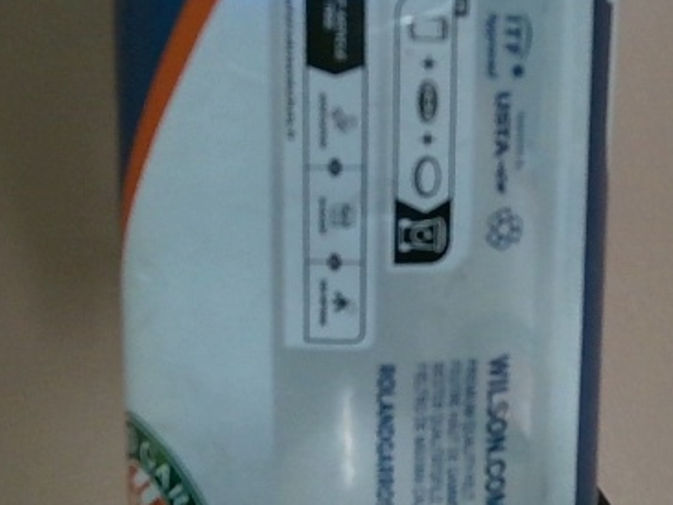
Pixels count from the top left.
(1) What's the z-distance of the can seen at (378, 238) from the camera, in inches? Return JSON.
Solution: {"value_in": 3.1}
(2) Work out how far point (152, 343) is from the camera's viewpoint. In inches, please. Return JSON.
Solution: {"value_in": 3.6}
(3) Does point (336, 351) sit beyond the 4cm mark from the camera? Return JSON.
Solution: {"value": true}
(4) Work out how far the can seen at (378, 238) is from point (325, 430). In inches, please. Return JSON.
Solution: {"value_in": 0.9}
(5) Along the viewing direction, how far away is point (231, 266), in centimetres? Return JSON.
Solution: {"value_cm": 8.3}
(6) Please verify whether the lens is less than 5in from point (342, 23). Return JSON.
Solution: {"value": true}
